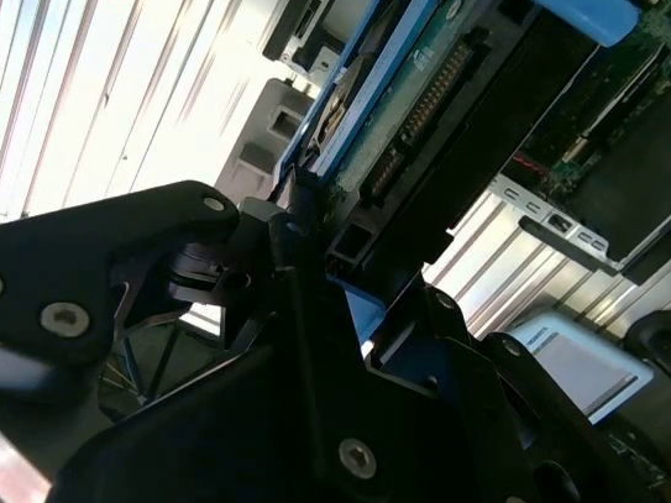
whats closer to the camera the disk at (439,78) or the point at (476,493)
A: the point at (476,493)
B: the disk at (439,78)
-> A
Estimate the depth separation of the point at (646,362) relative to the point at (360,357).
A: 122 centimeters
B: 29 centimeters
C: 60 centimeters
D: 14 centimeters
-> C
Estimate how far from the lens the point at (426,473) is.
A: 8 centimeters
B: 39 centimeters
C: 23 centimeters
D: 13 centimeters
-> A
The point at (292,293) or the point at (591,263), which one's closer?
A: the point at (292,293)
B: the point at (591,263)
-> A
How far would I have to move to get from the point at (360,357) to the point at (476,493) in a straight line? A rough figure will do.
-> 3 centimeters
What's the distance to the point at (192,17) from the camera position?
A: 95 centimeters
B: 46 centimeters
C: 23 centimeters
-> B
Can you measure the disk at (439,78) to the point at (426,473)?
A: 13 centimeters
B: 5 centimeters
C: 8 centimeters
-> C
